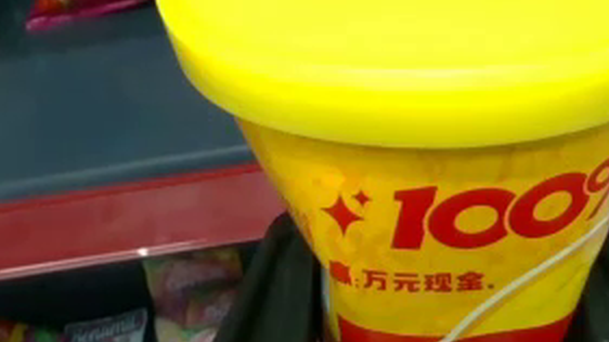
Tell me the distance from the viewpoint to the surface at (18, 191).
375 millimeters
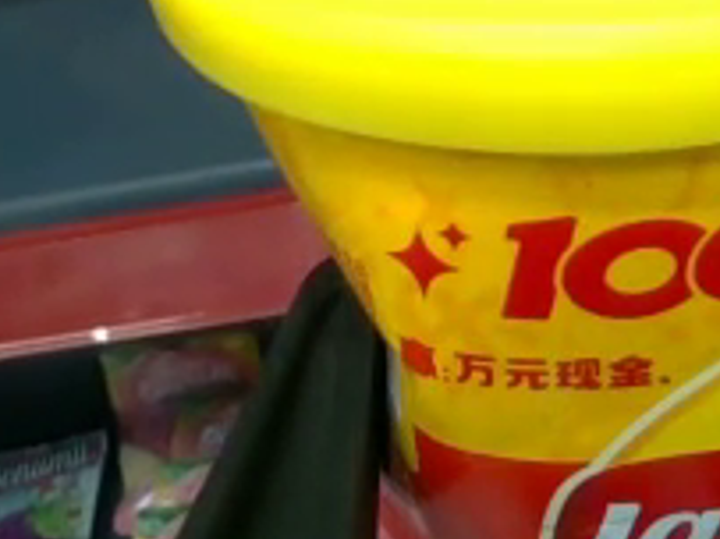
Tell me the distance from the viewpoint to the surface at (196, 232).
361 millimeters
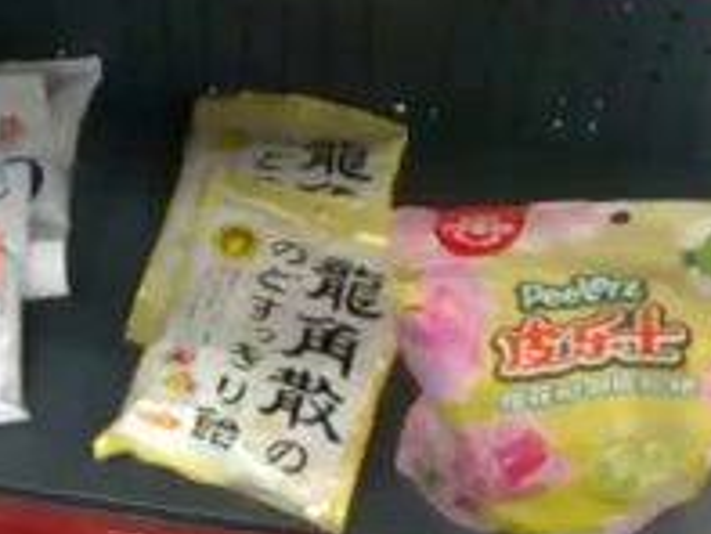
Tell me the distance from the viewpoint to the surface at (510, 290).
500 millimeters
